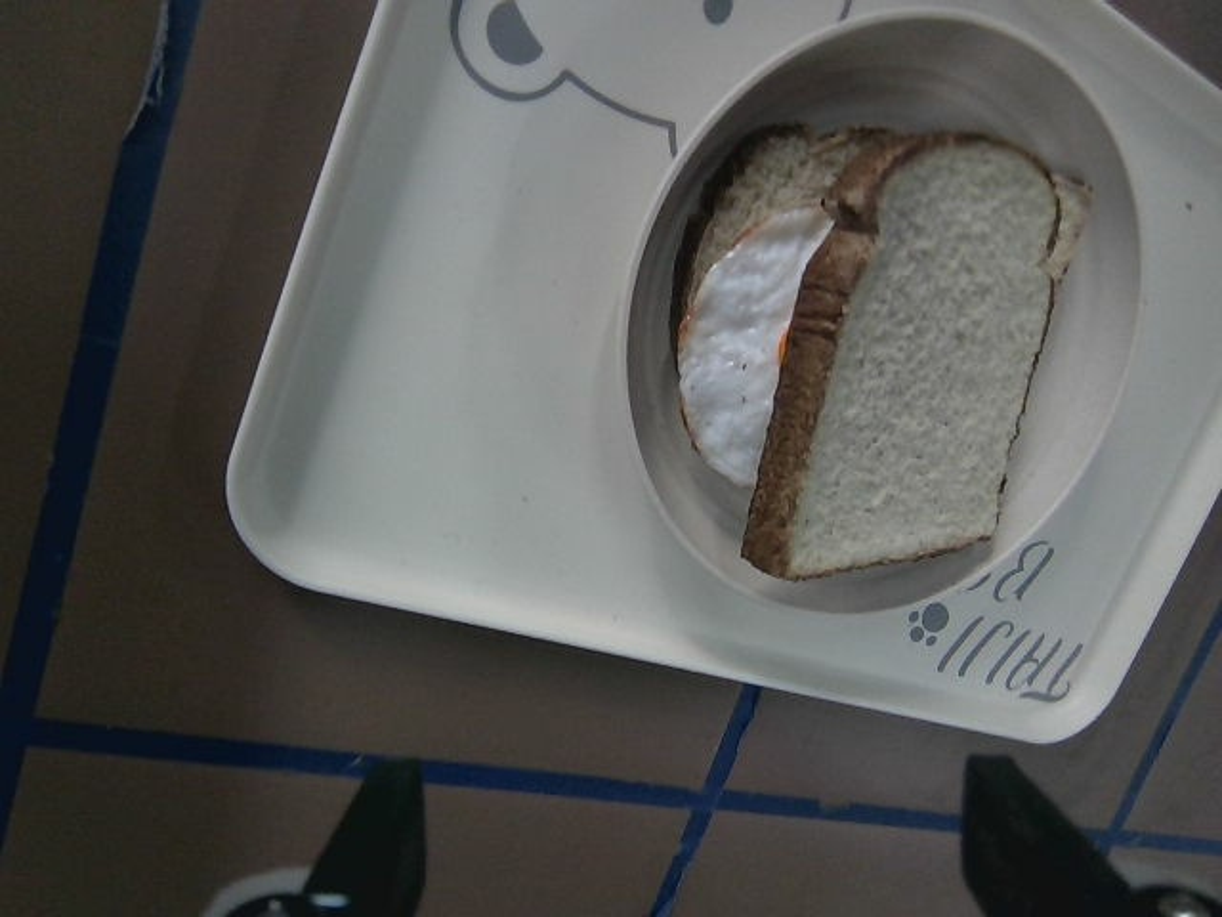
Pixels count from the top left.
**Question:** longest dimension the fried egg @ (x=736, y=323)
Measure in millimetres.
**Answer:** 74 mm

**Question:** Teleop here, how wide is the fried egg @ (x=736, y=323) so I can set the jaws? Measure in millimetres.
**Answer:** 30 mm

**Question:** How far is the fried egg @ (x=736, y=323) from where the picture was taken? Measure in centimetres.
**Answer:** 26 cm

